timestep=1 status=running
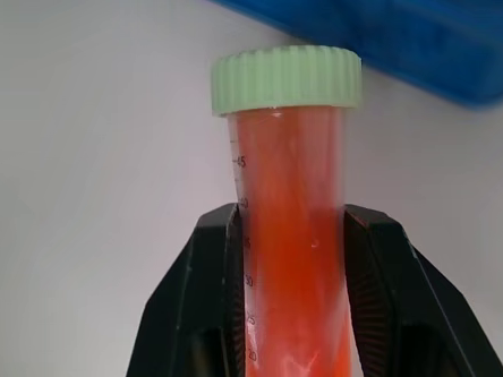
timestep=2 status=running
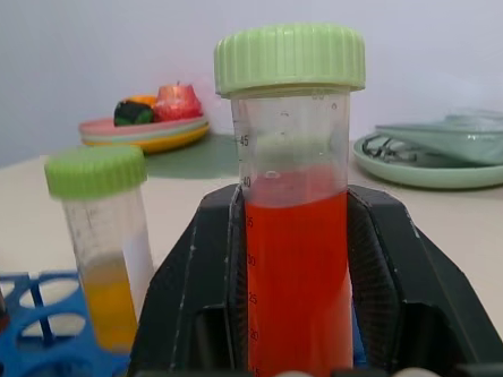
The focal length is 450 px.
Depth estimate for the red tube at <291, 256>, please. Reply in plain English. About 9.3 centimetres.
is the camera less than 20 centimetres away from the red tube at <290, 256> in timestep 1 Yes
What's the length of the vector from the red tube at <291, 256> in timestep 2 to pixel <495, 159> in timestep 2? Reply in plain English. Around 38.8 centimetres, point to point.
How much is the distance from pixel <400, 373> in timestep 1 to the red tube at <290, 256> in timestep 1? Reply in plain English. About 3.3 centimetres.
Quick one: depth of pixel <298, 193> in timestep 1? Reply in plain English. I'd estimate 8.9 centimetres.
